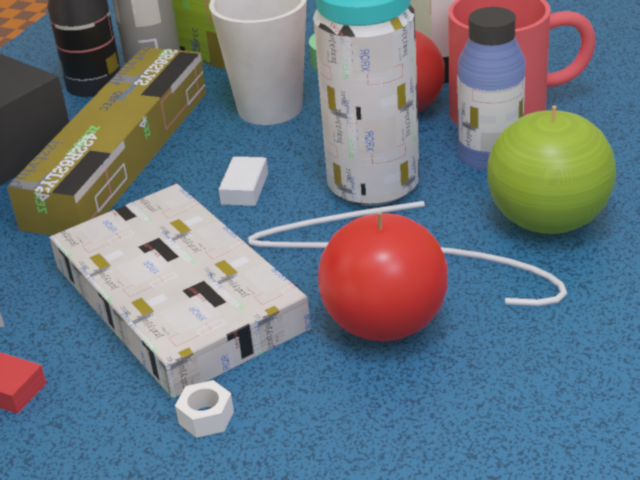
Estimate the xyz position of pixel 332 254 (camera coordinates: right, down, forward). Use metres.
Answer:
(0.007, 0.008, 0.631)

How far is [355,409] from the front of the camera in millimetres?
613

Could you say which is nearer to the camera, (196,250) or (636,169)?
(196,250)

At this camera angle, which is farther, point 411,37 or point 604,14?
point 604,14

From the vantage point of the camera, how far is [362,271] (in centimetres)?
61.5

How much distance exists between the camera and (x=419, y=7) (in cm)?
88.5

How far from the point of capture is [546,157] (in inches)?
26.76

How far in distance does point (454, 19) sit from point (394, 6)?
12.3cm

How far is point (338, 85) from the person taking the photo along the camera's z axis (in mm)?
712

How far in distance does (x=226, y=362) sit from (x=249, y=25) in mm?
269

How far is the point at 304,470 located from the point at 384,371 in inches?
3.21

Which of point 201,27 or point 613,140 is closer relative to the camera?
point 613,140

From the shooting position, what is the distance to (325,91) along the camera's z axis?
2.378 ft

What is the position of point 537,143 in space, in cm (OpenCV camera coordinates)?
(12.8, -5.7, 68.5)

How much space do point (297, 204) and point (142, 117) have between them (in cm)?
13.0

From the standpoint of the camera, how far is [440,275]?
0.628 metres

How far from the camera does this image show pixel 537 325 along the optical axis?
65.6 centimetres
